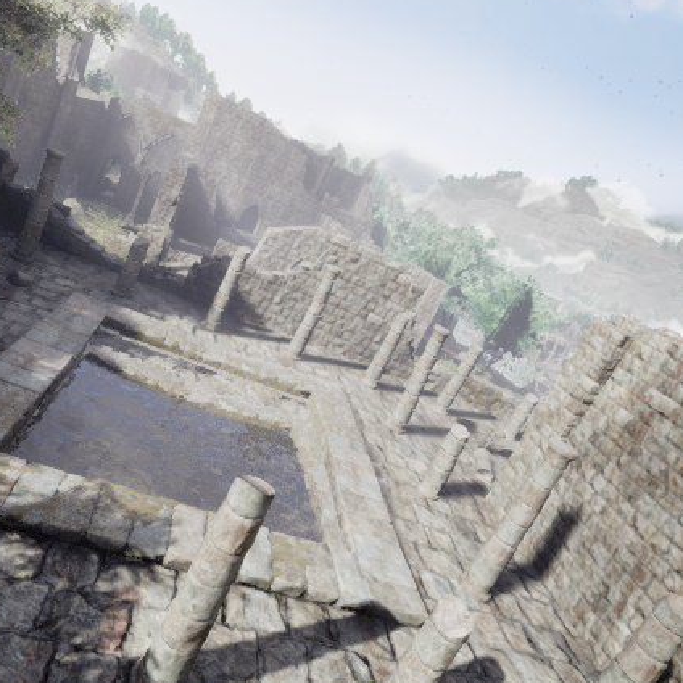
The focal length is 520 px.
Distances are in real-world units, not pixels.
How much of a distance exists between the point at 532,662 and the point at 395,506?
4352 mm

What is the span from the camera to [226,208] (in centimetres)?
4977

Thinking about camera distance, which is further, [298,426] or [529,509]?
[298,426]

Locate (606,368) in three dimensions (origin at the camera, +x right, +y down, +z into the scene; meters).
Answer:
(7.00, 0.66, 14.13)

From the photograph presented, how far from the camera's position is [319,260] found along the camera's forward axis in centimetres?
2196

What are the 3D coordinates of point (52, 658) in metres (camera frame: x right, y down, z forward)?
(-3.64, 3.94, 6.51)

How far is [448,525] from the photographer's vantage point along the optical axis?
47.0ft

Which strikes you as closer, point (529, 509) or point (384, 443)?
point (529, 509)

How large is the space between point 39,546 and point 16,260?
12.8m

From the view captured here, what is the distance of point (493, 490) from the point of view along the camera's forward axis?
16.6 m

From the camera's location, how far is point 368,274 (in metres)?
22.6

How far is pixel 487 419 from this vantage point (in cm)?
2530

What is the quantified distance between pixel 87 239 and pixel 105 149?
31.0m

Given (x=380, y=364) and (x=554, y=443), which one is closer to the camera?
(x=554, y=443)

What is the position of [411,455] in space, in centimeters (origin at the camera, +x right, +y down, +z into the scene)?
(224, 367, 1725)

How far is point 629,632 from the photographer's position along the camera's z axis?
11.7m

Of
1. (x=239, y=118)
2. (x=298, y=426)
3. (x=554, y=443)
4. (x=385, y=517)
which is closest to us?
(x=554, y=443)

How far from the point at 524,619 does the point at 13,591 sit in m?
10.4

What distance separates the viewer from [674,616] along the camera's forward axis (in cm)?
811

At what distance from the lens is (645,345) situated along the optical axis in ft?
44.6

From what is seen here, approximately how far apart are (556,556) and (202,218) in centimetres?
3553

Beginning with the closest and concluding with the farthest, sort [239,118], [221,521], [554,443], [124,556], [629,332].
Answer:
[221,521], [124,556], [554,443], [629,332], [239,118]

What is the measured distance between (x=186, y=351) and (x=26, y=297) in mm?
4974
